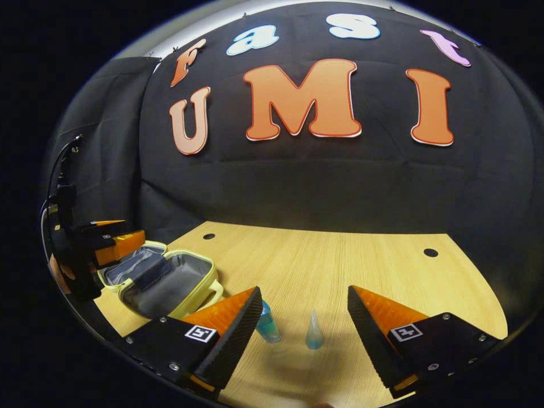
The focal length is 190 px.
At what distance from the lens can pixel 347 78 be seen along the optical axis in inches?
14.29

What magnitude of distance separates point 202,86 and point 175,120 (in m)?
0.217

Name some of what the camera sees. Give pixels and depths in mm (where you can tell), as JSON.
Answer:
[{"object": "bottle", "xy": [267, 327], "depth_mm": 222}, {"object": "suitcase", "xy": [165, 277], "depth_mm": 438}, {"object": "tube", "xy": [314, 334]}, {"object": "counter", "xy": [335, 266], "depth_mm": 462}]

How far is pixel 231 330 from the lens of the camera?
8.0 cm

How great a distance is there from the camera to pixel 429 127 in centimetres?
32.9

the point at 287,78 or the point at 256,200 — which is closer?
the point at 287,78

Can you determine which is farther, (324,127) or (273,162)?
(273,162)

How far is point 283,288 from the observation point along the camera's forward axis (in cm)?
41.4

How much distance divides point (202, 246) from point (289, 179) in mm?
435

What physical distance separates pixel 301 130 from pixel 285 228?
1.353 ft

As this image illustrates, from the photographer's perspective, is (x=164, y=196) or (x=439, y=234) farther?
(x=164, y=196)

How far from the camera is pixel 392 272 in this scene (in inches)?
14.94

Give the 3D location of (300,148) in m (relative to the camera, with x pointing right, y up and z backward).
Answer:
(0.081, 0.189, -0.520)

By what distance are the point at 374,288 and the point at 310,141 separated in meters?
0.487

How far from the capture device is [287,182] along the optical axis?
596 mm

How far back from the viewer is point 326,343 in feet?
0.774

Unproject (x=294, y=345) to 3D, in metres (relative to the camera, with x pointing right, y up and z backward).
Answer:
(0.025, -0.303, -0.244)

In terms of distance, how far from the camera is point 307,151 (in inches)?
20.35
